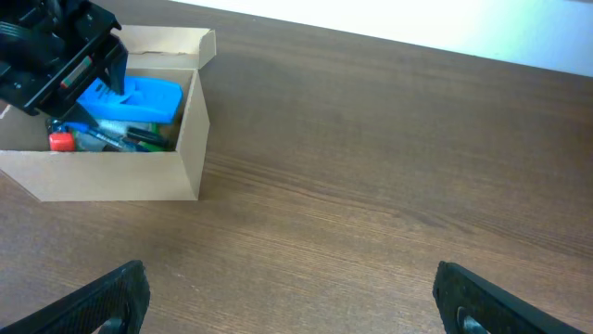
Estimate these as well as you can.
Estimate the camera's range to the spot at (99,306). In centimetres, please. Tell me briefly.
7.1 cm.
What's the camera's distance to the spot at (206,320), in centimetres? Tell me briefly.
Around 30.5 cm.
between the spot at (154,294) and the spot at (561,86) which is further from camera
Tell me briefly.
The spot at (561,86) is further away.
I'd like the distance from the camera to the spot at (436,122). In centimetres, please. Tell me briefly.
Somewhere near 49.7 cm.
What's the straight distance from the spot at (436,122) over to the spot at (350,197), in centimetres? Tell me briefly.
Looks like 21.9 cm.
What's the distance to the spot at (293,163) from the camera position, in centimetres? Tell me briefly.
Around 42.7 cm.
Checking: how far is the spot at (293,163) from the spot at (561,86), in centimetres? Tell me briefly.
I'd say 56.4 cm.
